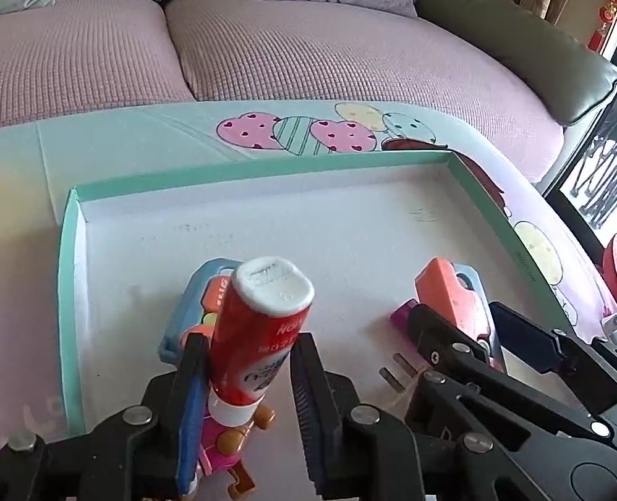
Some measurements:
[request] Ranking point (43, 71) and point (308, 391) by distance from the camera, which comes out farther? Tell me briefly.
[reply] Point (43, 71) lies farther out.
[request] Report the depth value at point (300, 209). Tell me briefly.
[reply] Estimated at 25.5 centimetres.
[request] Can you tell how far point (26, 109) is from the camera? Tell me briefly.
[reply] The camera is 28.9 centimetres from point (26, 109).
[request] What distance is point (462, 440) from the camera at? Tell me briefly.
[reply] The camera is 7.3 centimetres from point (462, 440).
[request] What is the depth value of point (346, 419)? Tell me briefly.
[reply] 7.9 centimetres from the camera.
